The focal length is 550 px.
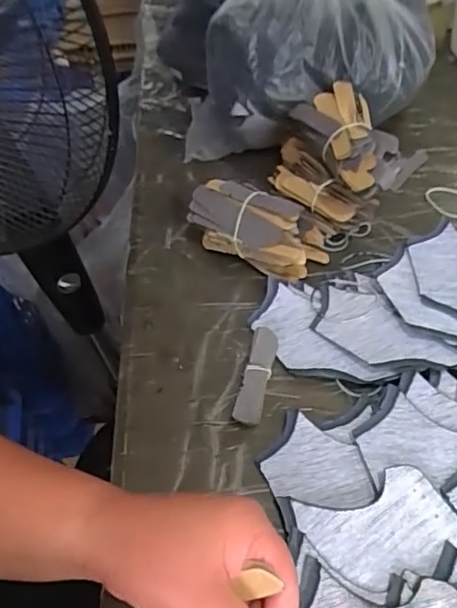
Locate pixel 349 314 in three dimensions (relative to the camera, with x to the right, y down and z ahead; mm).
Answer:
(105, 10, 467)

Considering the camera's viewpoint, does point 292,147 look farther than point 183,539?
Yes

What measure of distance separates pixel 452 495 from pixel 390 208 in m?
0.339

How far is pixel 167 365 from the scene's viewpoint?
0.463 m

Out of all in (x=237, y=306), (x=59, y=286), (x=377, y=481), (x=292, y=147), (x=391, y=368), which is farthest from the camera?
(x=59, y=286)

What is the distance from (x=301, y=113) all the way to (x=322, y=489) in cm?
38.8

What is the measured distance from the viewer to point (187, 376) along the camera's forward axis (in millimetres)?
454

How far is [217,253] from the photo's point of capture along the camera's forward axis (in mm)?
555

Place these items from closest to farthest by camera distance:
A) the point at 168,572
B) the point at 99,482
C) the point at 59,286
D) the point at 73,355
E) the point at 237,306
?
the point at 168,572 < the point at 99,482 < the point at 237,306 < the point at 59,286 < the point at 73,355

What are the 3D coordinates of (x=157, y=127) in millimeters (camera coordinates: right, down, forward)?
(-87, -224, 745)

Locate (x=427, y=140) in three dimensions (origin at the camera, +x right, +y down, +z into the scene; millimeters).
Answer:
(248, -201, 677)

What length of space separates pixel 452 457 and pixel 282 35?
0.445m

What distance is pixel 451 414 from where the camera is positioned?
0.384 metres

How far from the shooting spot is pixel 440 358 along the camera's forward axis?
1.343ft

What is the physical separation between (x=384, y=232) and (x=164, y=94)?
0.398 meters

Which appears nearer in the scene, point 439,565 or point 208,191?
point 439,565

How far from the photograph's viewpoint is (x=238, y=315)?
1.622ft

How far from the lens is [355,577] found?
32.5cm

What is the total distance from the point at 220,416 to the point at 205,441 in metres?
0.024

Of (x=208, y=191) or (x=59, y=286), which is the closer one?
(x=208, y=191)

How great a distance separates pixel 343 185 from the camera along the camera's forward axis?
532mm

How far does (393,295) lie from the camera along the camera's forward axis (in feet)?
1.519

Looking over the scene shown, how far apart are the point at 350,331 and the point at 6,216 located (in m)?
0.361
